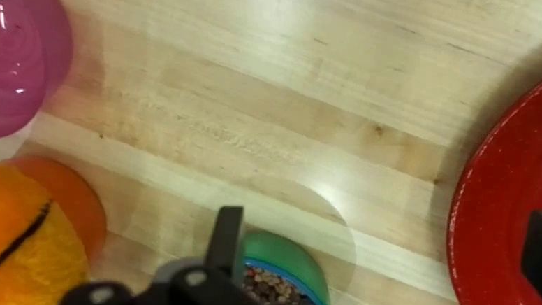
Looking at this photo, would you say the spot at 416,128 is nearer to the camera than the spot at 149,169? Write 1 for yes and 0 for no.
=> 1
Tell me how far into the scene the spot at 193,4 sits, measured from the camera. Use mm.
=> 319 millimetres
I want to know how far the spot at 485,68 is from the camera. Use mm.
=> 290 millimetres
I need the actual distance from the spot at 149,169 to the spot at 193,4, not the on-screen one. Use mm.
=> 124 millimetres
How much is the distance from the spot at 485,68 to the spot at 111,166, in mm?
=> 263 millimetres
